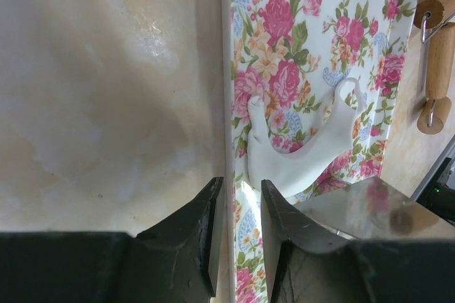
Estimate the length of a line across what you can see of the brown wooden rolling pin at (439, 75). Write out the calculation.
True size ~ 13.5 cm
Edge pixels: (431, 134), (448, 23)
Size in pixels = sqrt((448 - 431)**2 + (134 - 23)**2) = 112 px
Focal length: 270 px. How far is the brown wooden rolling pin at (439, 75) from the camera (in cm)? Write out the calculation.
Distance = focal length * true size / size in pixels = 270 * 13.5 / 112 = 32.5 cm
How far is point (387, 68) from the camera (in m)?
0.264
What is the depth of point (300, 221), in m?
0.087
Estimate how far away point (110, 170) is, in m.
0.127
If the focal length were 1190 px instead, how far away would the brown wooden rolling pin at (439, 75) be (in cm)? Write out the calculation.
Distance = focal length * true size / size in pixels = 1190 * 13.5 / 112 = 143.4 cm
